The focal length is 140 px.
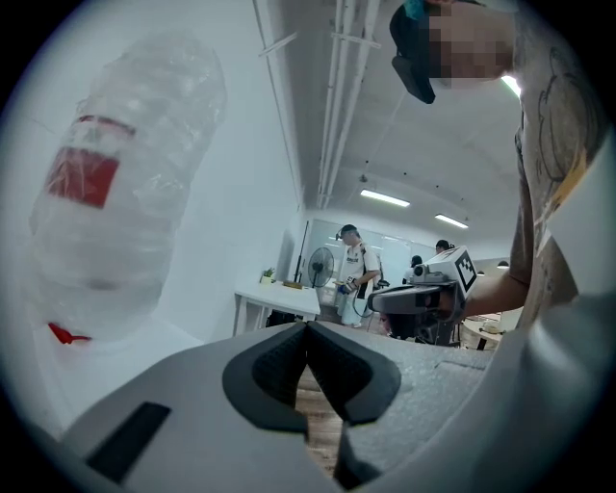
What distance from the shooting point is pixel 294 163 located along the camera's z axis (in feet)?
6.215

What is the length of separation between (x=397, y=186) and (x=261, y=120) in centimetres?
402.0

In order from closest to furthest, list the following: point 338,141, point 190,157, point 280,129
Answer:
point 190,157 < point 280,129 < point 338,141

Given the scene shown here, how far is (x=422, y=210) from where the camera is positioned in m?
3.785

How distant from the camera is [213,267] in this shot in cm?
68.9

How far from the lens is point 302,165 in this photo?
8.191 ft

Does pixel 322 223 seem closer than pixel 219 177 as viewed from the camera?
No

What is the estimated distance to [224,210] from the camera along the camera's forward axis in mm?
708

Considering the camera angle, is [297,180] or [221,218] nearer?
[221,218]

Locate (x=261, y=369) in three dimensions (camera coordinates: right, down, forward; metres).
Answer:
(-0.022, 0.059, 0.055)

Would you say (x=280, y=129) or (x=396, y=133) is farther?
(x=396, y=133)

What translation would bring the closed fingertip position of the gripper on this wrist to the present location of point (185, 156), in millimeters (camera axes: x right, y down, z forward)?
(-220, -211, 74)

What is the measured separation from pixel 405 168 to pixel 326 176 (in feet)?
7.119

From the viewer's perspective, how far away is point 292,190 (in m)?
2.145

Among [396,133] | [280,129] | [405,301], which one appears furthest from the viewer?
[396,133]

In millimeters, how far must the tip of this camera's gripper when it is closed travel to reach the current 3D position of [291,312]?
972

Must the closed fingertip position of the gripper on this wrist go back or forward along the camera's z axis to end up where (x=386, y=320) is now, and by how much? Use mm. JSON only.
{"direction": "forward", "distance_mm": 84}

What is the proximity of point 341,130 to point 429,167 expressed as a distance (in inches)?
103.38

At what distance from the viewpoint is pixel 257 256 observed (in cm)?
131.7

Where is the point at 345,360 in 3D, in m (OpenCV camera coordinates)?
(0.020, 0.060, 0.064)

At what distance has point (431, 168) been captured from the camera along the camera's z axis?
2.619m

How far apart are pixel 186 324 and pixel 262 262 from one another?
99.8cm

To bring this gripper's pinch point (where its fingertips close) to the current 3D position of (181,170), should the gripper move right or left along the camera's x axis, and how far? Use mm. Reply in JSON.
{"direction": "left", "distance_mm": 227}

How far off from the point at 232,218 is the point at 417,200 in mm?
4824

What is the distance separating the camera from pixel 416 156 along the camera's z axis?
2529 millimetres

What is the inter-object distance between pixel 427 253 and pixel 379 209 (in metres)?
2.293

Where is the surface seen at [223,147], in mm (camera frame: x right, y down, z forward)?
(-397, -474, 558)
